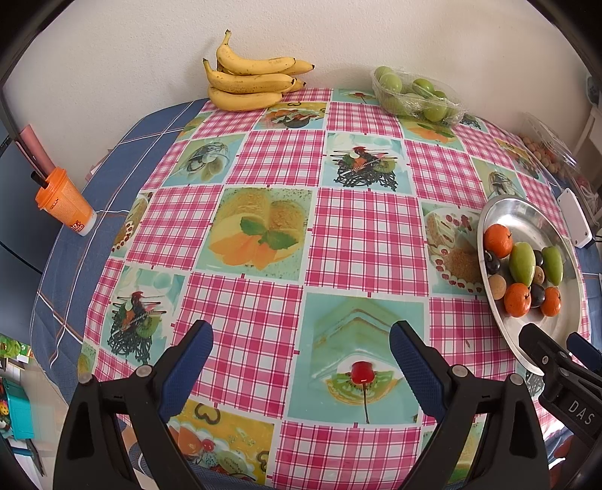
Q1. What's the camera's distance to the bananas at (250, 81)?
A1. Maybe 33 cm.

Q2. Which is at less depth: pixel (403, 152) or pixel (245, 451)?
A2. Should be pixel (245, 451).

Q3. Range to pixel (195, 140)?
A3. Maybe 35 cm.

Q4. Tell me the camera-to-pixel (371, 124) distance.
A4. Somewhere near 32 cm.

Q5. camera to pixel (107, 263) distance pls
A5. Maybe 25 cm.

